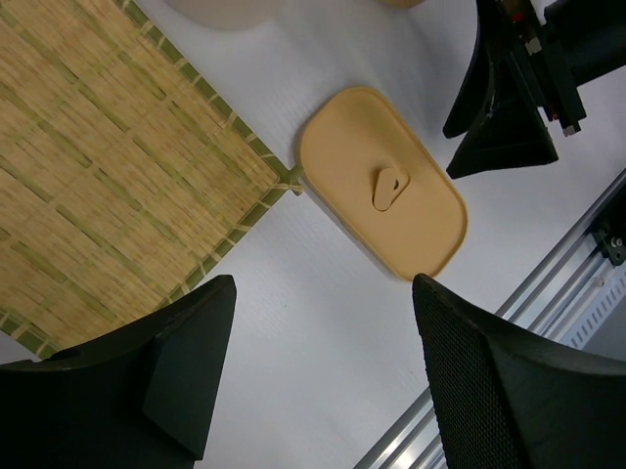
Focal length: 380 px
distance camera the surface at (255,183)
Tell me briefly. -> 28.9 cm or so.
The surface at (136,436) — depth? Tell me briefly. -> Roughly 7.6 cm from the viewpoint.
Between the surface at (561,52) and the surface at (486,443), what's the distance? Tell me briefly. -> I'd say 23.0 cm.
